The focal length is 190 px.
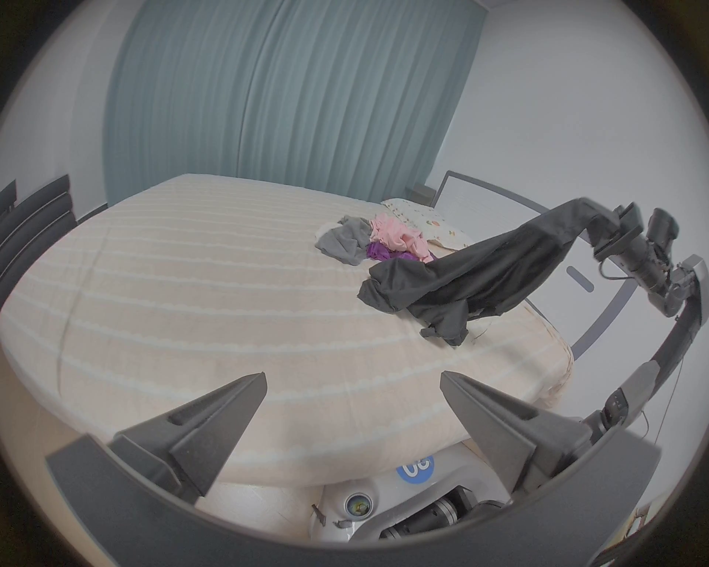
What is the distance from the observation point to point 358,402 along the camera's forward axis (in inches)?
9.89

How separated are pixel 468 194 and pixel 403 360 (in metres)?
1.334

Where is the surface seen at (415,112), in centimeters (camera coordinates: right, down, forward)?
(53.2, -148.0, 126.2)

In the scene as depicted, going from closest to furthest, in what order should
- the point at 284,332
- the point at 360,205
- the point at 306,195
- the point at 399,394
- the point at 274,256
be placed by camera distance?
the point at 399,394 < the point at 284,332 < the point at 274,256 < the point at 306,195 < the point at 360,205

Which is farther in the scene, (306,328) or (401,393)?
(306,328)

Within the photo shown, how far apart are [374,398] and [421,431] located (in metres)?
0.090

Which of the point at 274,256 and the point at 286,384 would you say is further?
the point at 274,256

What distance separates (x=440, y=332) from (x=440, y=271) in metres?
0.123

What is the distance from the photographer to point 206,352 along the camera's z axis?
23.3 centimetres

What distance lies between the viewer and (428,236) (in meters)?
0.926

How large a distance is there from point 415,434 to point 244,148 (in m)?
1.897

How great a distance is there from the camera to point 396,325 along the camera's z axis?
0.406m

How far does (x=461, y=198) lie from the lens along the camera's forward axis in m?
1.220

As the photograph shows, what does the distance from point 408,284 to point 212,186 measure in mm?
1121

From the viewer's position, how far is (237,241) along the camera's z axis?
0.482 metres

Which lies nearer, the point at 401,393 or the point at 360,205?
the point at 401,393

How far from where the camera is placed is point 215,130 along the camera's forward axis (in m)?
1.047

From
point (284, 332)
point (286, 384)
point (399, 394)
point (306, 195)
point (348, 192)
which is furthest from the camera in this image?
point (348, 192)

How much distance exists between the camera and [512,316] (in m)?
0.608

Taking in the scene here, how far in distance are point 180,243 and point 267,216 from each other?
340 mm

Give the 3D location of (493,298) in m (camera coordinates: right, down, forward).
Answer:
(0.274, 0.029, 0.327)

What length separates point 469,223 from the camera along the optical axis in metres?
1.141

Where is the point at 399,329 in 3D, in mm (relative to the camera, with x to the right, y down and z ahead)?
(98, 98, 400)
